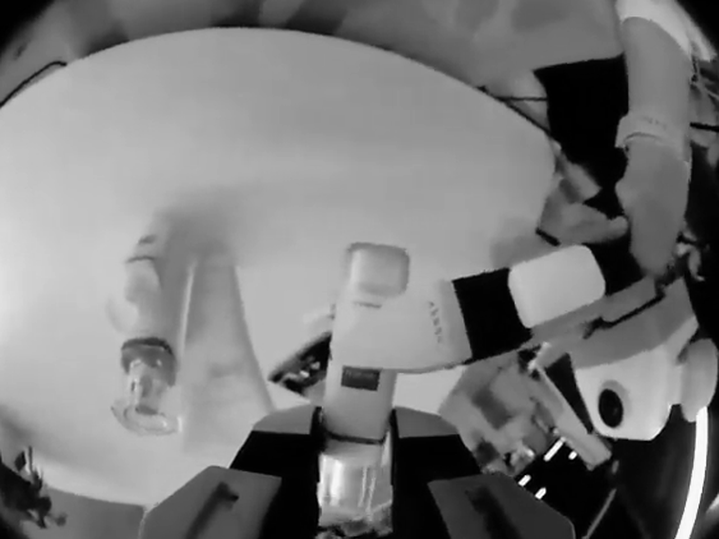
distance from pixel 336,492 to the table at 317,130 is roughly 26 centimetres
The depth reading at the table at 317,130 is 23 centimetres.
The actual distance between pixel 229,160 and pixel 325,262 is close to 15 centimetres.
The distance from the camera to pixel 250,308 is 29 centimetres.
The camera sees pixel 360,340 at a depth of 9 centimetres.
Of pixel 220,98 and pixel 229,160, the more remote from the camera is pixel 229,160.
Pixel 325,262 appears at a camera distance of 30 centimetres.
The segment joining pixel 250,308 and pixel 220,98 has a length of 22 centimetres.
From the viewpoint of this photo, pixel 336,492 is 9 centimetres away.
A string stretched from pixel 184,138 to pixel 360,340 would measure 22 centimetres.
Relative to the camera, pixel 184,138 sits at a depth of 17 centimetres.
